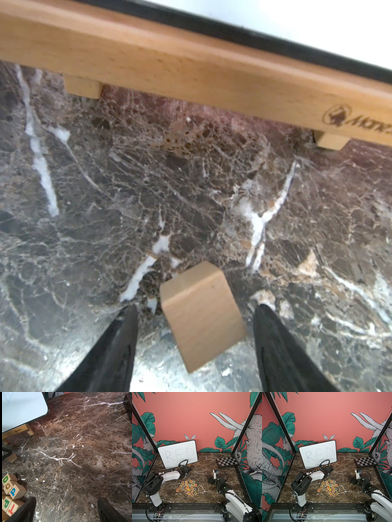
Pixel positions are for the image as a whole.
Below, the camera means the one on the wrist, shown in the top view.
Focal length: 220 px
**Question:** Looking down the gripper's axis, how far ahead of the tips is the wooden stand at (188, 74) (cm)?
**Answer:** 2.7

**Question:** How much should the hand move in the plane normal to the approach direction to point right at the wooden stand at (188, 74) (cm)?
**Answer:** left 0.1, up 8.7

